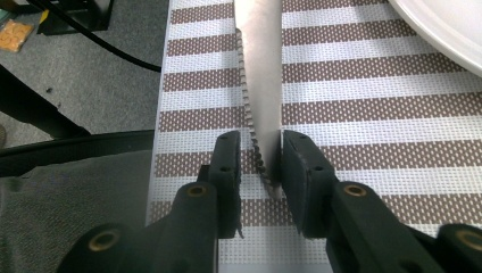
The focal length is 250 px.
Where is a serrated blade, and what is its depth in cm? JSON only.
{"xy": [256, 13], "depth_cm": 10.3}
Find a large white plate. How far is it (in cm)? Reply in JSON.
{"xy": [446, 19], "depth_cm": 11.6}
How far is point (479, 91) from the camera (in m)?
0.113
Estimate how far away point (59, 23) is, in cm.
107.8
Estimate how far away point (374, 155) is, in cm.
10.9
